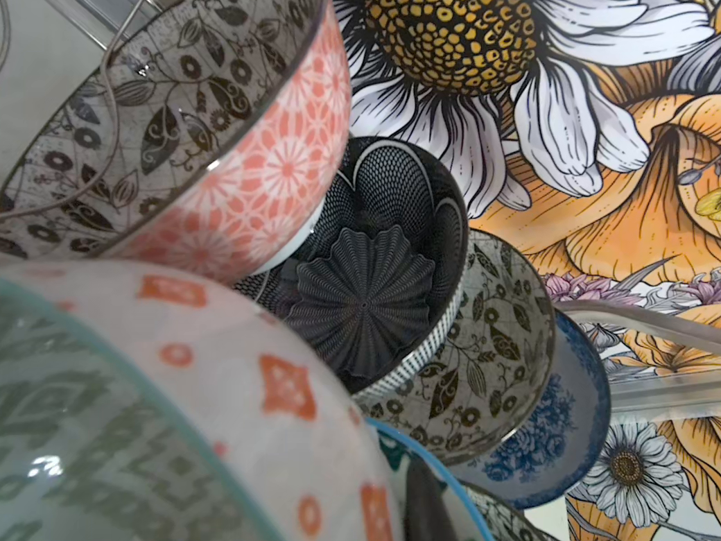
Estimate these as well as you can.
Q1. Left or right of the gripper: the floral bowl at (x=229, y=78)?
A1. left

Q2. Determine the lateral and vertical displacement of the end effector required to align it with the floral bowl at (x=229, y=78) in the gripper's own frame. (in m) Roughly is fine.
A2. 0.06 metres left and 0.06 metres up

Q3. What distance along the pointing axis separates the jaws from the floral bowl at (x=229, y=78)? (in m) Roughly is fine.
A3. 0.12 metres

